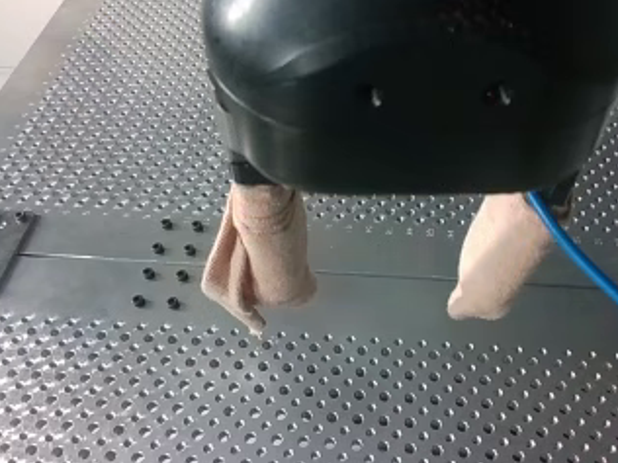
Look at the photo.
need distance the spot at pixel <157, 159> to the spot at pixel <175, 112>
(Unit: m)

0.082 meters.

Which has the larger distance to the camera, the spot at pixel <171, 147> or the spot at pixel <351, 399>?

The spot at pixel <171, 147>.

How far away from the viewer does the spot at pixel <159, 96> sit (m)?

0.741 meters.

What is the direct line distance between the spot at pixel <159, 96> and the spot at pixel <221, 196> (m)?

0.192 meters.

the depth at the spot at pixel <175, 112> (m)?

0.721 meters.

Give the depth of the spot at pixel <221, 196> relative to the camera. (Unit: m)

0.628 meters.

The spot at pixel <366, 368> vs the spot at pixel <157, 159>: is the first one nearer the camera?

Yes.

